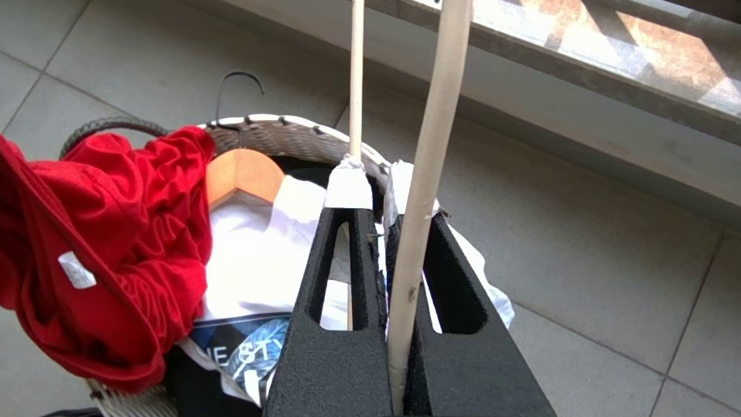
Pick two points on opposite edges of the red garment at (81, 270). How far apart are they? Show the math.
Physical size ≈ 19.7 cm
Endpoints: (81, 375), (82, 141)
Apparent size = sqrt((82 - 81)^2 + (375 - 141)^2) = 234 px
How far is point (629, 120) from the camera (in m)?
0.58
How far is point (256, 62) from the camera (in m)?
0.90
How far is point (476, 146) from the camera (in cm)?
79.6
